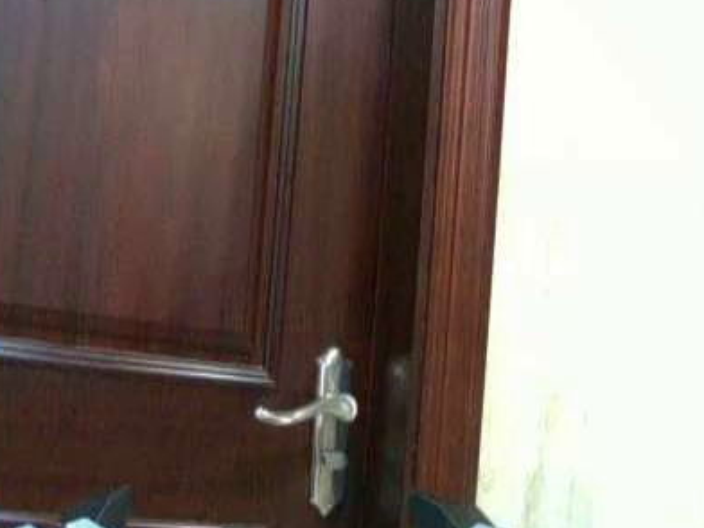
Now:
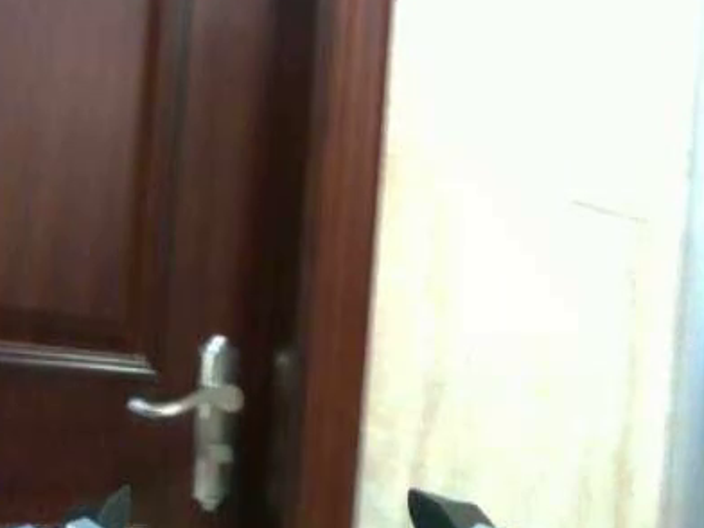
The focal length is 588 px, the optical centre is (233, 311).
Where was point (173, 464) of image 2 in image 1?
[292, 470]
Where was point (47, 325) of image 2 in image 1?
[177, 338]
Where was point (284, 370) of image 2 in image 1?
[399, 381]
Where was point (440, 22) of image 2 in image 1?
[557, 35]
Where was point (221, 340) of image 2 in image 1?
[338, 351]
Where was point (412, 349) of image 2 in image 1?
[530, 361]
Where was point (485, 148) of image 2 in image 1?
[606, 158]
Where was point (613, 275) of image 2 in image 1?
out of view
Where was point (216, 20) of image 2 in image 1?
[331, 47]
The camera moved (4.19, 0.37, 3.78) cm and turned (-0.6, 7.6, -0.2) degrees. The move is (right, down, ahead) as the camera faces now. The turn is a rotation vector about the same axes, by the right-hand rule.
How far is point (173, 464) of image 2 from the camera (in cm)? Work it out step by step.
Match in image 1: (292, 470)
Lens distortion: small, but non-square pixels can throw off triangulation
Estimated depth: about 63.7 cm
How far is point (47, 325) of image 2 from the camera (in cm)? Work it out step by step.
Match in image 1: (177, 338)
Lens distortion: small
With the camera's turn undone = (177, 338) rotated by (0.6, -7.6, 0.2) degrees = (97, 332)
Disparity in x = 97 - 47 = 50 px
Pixels from centre = 97 - 233 = -136 px
Depth = (focal length * move right - pixels from centre * move ahead) / disparity = (588 * 4.19 - (-136) * 3.78) / 50 = (2463.72 - (-514.08)) / 50 = 2977.8 / 50 = 59.6 cm
